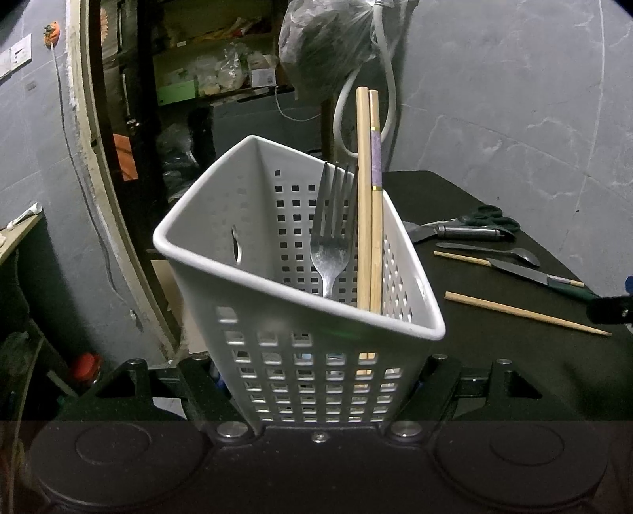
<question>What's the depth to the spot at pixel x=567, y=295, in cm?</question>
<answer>About 28.8 cm.</answer>
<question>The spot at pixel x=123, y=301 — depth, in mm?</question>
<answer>About 851 mm.</answer>
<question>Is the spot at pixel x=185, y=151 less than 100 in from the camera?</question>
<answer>Yes.</answer>
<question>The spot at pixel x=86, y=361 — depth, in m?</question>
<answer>About 0.821 m.</answer>
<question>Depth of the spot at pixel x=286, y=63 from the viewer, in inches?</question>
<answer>About 21.1 in.</answer>
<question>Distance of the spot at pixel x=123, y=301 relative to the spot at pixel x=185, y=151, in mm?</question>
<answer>About 1021 mm.</answer>
